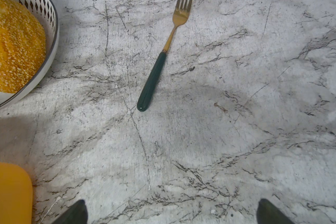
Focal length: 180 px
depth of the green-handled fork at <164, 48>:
25.5 centimetres
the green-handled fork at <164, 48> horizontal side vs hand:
Left
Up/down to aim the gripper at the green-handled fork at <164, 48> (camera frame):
Up
